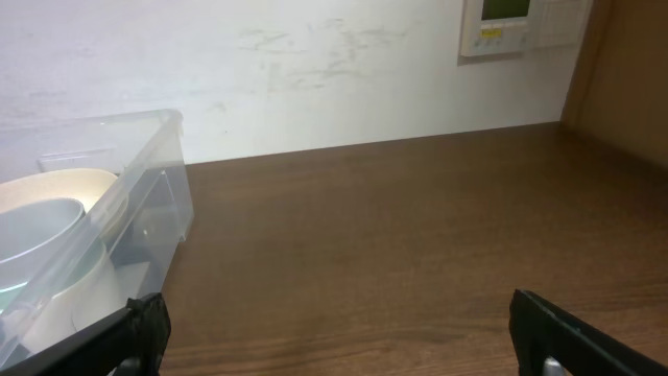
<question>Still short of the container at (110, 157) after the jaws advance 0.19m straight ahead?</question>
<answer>yes</answer>
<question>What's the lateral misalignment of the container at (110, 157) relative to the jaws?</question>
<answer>0.280m left to line up with the container at (110, 157).</answer>
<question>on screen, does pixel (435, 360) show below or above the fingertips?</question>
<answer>In the photo, pixel (435, 360) is below the fingertips.</answer>
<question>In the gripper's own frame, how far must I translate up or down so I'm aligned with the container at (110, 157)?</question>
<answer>The TCP, moving up or down in the gripper frame to center on the container at (110, 157), needs to go 0.070m down.</answer>
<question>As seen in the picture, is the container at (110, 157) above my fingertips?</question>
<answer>Yes.</answer>
